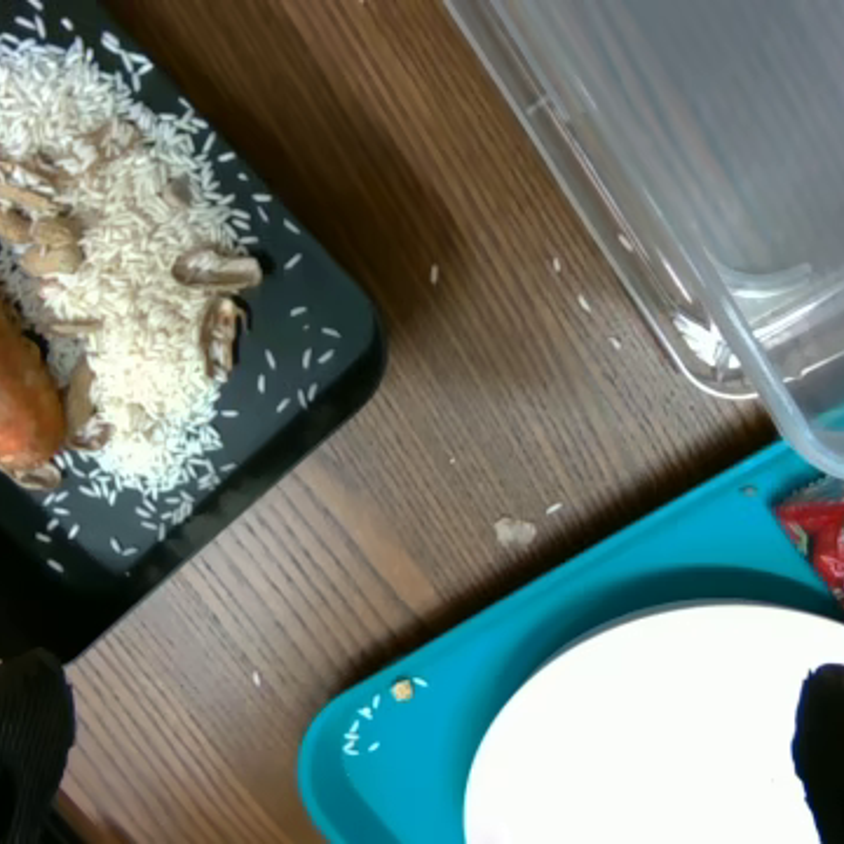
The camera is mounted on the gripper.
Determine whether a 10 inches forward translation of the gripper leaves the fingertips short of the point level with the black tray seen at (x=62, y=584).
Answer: no
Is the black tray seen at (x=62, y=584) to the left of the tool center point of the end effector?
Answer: yes
